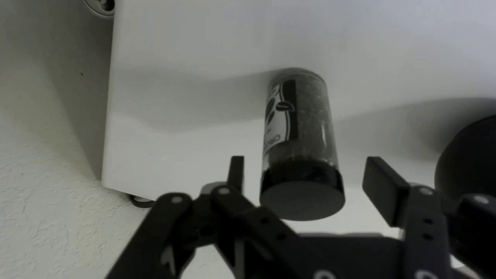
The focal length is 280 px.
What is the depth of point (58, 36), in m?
0.403
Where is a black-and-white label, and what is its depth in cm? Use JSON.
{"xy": [285, 116], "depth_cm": 16.4}
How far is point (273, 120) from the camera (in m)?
0.170
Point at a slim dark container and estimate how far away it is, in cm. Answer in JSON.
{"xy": [302, 145], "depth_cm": 14.8}
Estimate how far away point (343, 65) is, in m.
0.186
